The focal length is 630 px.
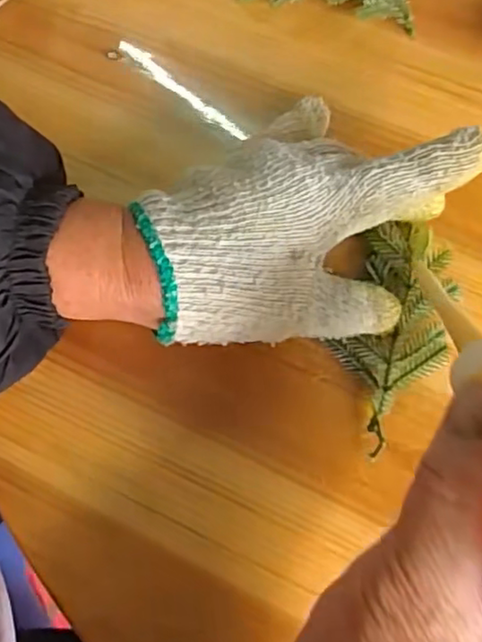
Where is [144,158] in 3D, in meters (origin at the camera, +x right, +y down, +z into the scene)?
(-0.055, -0.093, 0.350)

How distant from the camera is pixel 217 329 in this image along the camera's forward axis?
27.4 cm

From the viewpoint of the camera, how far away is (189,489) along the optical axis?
304 millimetres

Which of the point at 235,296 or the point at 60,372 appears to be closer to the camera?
the point at 235,296

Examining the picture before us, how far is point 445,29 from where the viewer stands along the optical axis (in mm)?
396

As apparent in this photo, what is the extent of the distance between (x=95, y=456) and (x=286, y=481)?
0.293ft

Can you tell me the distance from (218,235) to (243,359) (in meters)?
0.079

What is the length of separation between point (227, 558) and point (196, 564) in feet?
0.044

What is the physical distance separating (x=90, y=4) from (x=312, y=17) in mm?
146

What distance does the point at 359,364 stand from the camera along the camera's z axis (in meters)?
0.317

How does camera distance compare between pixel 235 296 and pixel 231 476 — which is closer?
pixel 235 296

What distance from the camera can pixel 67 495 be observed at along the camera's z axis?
0.979 feet

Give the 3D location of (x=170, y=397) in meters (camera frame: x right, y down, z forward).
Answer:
(-0.034, 0.036, 0.315)

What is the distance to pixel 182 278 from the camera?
259 mm

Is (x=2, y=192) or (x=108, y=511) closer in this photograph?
(x=2, y=192)

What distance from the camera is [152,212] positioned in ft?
0.891

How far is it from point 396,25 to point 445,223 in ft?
0.471

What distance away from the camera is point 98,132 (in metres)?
0.355

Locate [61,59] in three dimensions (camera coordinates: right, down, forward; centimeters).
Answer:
(-11.2, -16.2, 37.0)

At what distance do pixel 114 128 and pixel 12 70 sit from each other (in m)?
0.078

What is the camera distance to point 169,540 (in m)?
0.297
